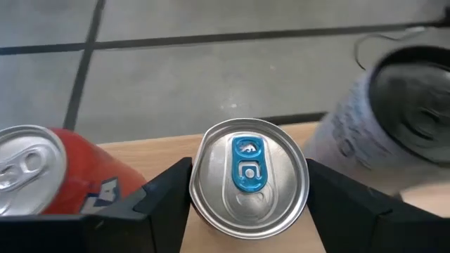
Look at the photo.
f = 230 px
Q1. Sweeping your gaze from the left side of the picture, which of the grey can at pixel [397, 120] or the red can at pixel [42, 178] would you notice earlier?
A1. The red can

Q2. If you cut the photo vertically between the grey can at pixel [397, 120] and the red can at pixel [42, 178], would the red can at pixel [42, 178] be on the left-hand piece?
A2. Yes

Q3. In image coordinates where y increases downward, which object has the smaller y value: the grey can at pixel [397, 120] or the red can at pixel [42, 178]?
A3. The grey can

